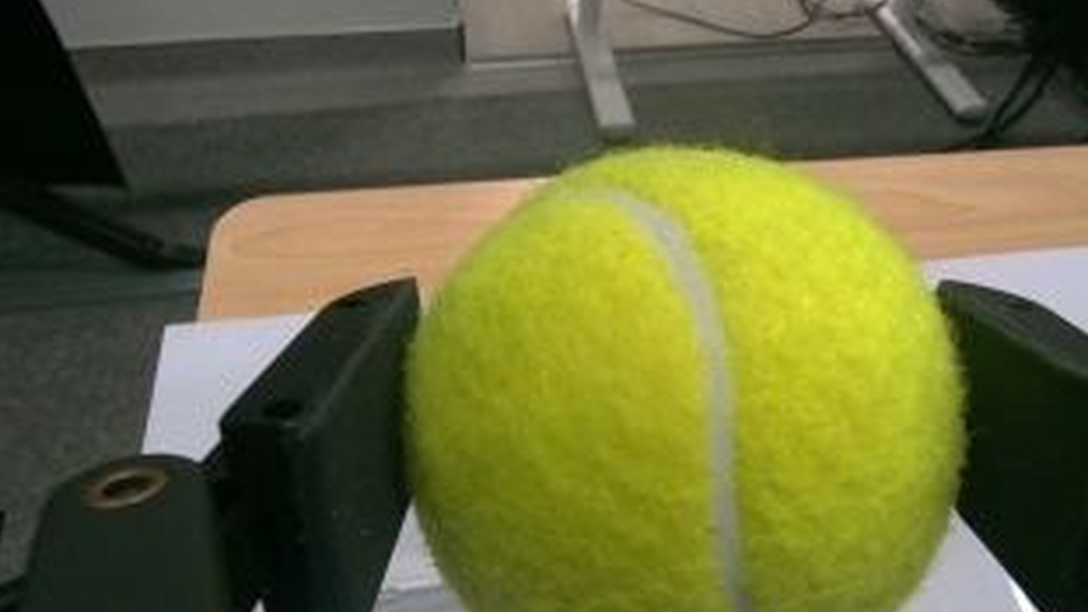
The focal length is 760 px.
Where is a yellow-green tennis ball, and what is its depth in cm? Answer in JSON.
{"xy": [683, 438], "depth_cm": 7.6}
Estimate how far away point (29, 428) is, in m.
1.025
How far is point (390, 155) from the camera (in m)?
1.463
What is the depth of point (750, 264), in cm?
7.9
